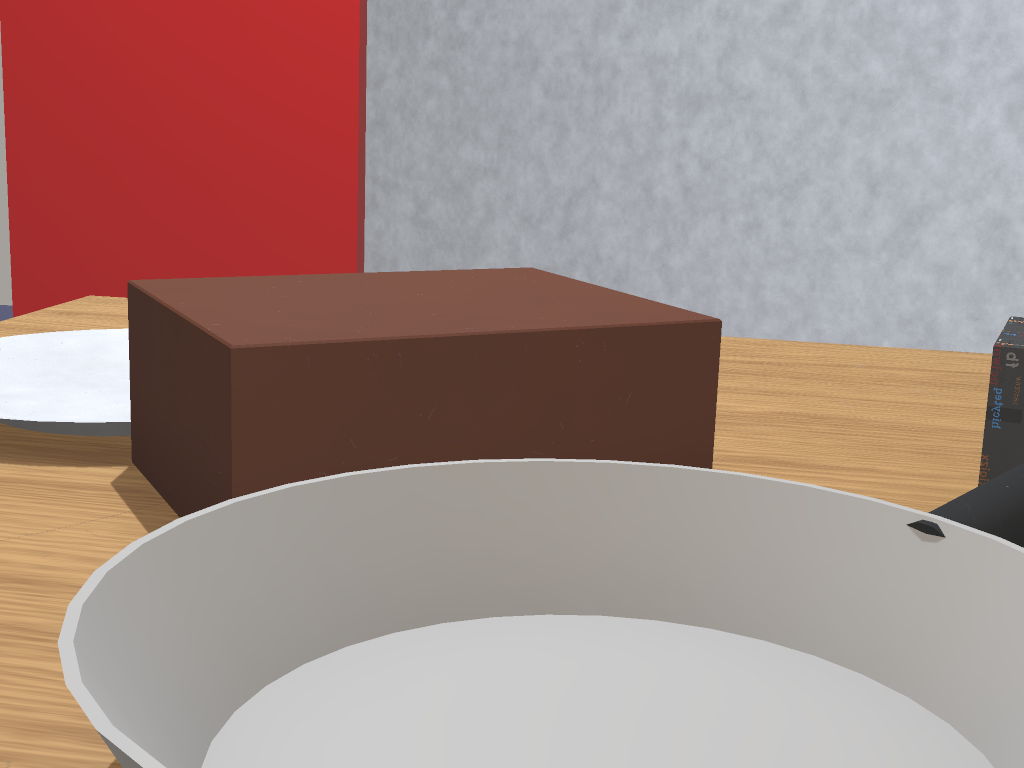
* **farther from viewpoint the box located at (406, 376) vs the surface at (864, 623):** the box located at (406, 376)
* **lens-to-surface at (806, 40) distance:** 3.40 m
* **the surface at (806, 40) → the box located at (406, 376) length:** 3.16 m
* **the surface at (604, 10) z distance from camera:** 3.86 m
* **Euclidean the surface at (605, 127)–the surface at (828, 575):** 3.61 m
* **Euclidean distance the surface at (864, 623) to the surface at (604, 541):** 0.08 m
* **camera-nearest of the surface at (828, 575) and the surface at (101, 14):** the surface at (828, 575)
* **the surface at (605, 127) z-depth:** 3.91 m
